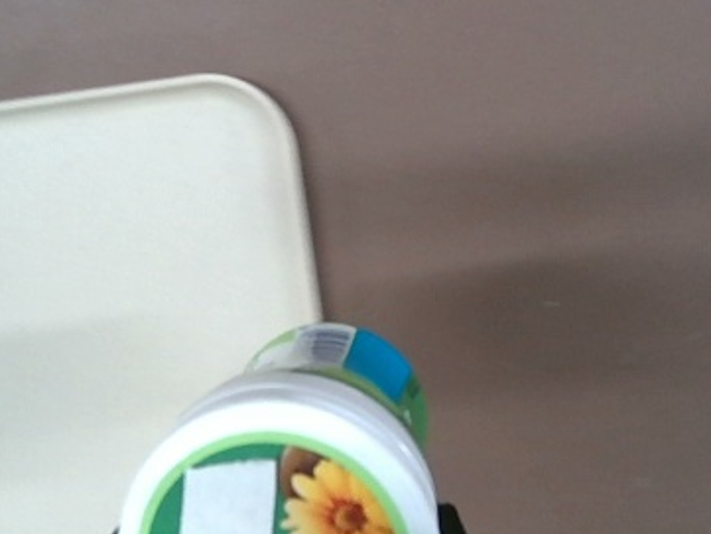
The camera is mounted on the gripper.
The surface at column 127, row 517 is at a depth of 4.9in.
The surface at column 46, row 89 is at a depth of 12.6in.
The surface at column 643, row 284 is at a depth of 13.7in.
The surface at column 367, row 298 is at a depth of 13.6in.
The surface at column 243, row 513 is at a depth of 4.8in.
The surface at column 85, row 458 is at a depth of 14.3in.
